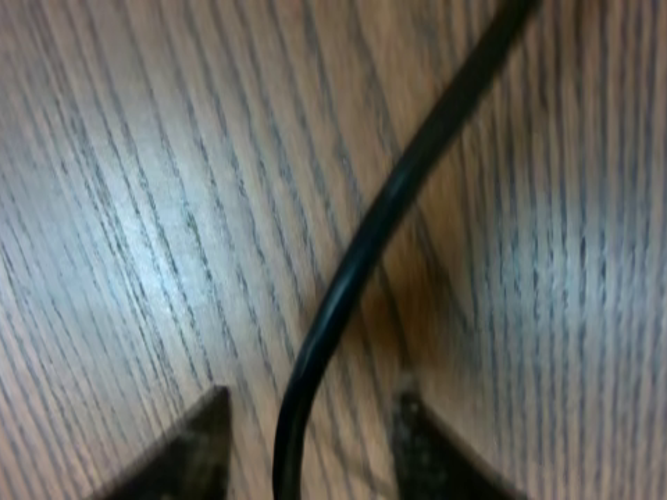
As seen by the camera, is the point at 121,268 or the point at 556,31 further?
the point at 121,268

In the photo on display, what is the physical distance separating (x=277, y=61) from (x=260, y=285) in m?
0.052

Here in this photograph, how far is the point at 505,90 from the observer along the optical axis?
9.0cm

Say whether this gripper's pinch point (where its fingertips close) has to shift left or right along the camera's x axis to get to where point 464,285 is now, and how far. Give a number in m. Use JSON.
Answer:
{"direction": "right", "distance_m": 0.034}

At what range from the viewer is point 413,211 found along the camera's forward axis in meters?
0.100

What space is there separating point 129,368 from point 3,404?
5.0 centimetres

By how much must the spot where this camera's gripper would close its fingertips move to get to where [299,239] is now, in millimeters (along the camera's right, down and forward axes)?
(-4, -36, 11)

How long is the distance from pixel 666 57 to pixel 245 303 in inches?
3.97

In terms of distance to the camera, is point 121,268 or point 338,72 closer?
point 338,72

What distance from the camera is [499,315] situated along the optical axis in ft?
0.343

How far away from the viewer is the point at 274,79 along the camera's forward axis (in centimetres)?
9.6

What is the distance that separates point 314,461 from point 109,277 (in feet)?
0.248

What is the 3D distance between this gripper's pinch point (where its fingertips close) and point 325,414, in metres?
0.027

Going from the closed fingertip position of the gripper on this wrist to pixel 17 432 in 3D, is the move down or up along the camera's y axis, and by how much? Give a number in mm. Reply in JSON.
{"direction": "down", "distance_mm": 25}

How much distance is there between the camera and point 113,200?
0.110 m

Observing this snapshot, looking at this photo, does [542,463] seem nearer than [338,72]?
No

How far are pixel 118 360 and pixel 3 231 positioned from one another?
0.153 ft

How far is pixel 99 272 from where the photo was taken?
0.117 meters

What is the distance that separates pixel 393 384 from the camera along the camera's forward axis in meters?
0.114

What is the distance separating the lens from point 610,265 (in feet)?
0.320

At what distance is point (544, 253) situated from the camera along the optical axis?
0.099 metres

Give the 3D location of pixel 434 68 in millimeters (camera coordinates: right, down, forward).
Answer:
(20, -36, 90)

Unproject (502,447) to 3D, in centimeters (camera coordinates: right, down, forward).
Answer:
(4.3, 5.0, 11.5)

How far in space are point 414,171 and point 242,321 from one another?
0.057 metres

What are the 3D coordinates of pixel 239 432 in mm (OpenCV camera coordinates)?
(-27, 52, 126)
